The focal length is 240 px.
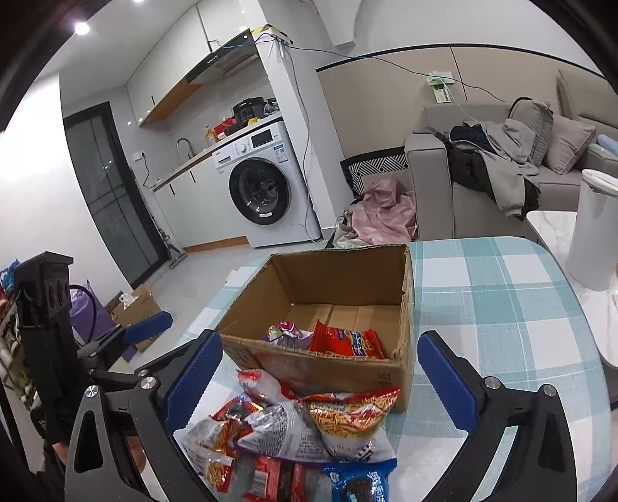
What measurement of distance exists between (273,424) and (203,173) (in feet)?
7.309

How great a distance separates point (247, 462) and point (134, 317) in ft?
5.073

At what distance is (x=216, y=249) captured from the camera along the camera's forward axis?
2503mm

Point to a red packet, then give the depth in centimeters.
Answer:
(348, 340), 25.3 centimeters

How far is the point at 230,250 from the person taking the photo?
2.357 metres

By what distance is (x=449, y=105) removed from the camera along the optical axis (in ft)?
4.019

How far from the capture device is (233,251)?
2.306 metres

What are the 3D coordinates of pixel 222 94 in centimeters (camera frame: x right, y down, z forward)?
(-96.9, -171.9, 174.0)

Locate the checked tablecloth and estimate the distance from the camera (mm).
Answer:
(502, 309), 272 mm

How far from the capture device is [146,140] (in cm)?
202.9

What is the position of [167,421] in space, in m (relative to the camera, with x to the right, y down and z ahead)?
(-0.048, 0.048, 0.051)

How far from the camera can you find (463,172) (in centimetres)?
94.8

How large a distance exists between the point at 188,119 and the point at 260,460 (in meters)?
3.030

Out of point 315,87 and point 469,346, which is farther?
point 315,87

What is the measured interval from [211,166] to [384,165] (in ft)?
4.923

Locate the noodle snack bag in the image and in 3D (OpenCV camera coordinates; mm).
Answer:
(348, 417), at (23, 125, 168)

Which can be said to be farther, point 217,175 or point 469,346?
point 217,175

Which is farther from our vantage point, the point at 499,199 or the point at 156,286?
the point at 156,286

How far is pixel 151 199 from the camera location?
227.6cm

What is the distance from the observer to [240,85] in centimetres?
164.5
